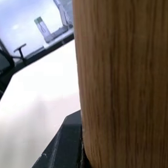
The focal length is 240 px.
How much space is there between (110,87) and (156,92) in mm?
10

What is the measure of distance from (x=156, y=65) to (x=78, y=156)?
0.031 meters

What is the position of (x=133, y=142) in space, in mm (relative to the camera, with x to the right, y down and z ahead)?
(12, 14, 56)

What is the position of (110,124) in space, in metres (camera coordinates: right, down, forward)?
(0.006, 0.009, 0.055)

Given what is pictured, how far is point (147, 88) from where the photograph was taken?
0.052m

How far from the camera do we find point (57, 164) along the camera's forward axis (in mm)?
61

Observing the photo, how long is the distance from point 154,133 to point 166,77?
0.014 m

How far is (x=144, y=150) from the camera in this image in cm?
5.6

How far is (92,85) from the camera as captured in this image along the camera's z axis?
0.179 ft

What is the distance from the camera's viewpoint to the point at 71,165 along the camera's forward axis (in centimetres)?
6.0

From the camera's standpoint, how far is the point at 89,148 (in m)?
0.061

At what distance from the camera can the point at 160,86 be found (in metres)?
0.051

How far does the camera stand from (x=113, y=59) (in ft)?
0.168

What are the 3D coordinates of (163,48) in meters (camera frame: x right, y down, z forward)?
(0.017, -0.008, 0.050)

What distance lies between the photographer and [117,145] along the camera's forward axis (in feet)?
0.187
